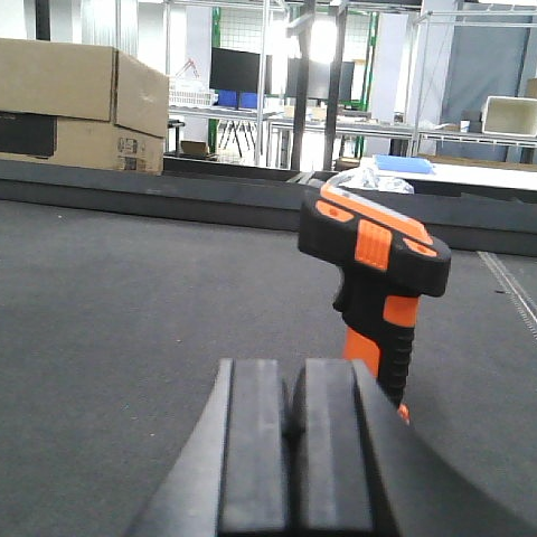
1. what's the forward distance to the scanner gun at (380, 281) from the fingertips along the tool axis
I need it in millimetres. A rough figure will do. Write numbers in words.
two hundred fifteen millimetres
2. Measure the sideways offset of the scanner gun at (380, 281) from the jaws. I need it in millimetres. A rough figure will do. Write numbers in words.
right by fifty-eight millimetres
